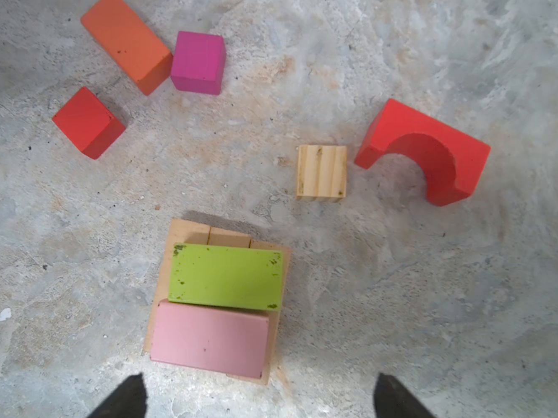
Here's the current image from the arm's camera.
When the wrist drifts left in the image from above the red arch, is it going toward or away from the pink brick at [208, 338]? toward
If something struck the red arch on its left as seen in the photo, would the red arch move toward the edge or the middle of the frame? the edge
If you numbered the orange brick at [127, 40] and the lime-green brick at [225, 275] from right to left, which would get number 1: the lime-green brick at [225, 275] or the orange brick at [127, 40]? the lime-green brick
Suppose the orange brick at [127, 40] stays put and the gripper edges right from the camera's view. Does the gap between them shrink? no
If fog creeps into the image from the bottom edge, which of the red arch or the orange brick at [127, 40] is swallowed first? the red arch
